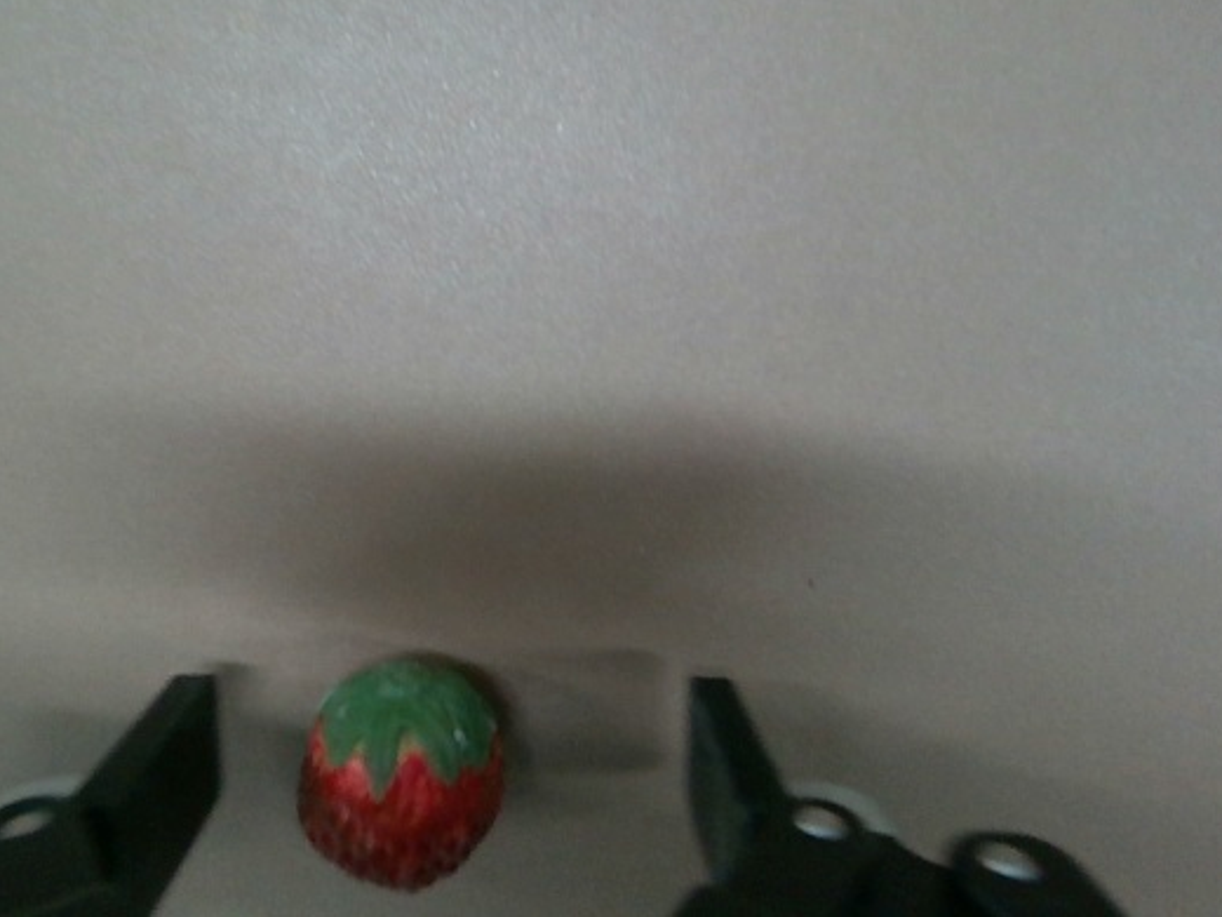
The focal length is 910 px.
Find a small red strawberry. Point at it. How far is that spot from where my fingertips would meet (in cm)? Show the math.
Where the fingertips would meet: at (453, 707), depth ≈ 16.4 cm
Small red strawberry: at (400, 777), depth ≈ 13.4 cm
Forward = object depth − fingertip depth = 13.4 − 16.4 = -3.0 cm
Right of the fingertips ≈ -0.6 cm
Down from the fingertips ≈ -0.1 cm
Straight-line distance = √(forward² + right² + down²) = √((-3.0)² + (-0.6)² + (-0.1)²) = 3.1 cm
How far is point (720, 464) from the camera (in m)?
0.149
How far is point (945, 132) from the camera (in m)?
0.144
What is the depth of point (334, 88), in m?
0.147
